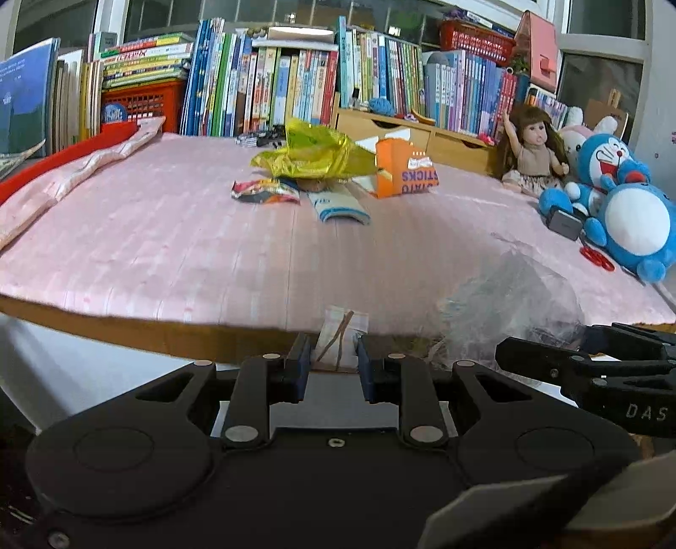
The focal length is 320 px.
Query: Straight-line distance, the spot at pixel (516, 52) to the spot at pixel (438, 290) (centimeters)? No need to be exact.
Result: 89 centimeters.
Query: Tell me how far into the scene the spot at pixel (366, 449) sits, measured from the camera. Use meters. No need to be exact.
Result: 0.06 meters.
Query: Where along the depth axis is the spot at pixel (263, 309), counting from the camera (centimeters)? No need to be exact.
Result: 21 centimeters.
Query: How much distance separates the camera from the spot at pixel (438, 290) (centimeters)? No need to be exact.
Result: 25 centimeters.
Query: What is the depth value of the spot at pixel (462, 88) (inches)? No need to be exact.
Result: 27 inches.
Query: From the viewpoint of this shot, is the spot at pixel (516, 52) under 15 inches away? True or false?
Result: False.
